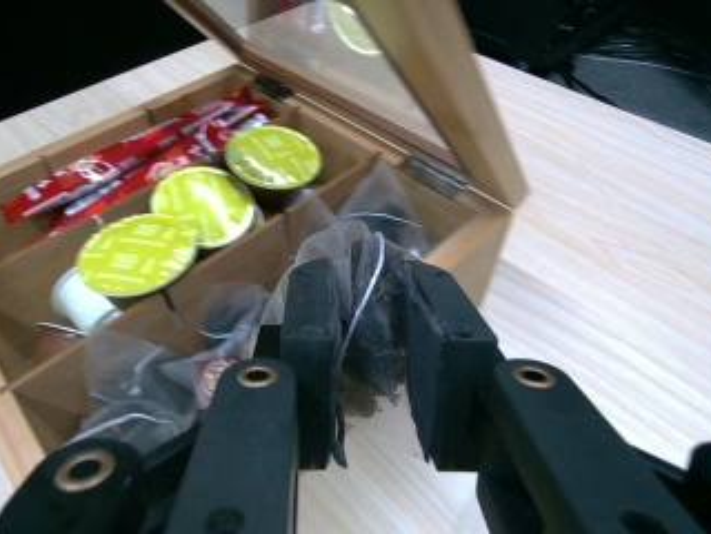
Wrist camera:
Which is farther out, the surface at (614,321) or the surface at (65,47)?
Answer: surface at (65,47)
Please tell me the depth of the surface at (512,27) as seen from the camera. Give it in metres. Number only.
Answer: 1.622
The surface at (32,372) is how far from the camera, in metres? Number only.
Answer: 0.178
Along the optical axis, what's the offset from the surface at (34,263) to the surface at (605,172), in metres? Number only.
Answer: 0.157
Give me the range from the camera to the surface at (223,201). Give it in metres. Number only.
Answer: 0.254
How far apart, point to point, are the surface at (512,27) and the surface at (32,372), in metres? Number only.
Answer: 1.784
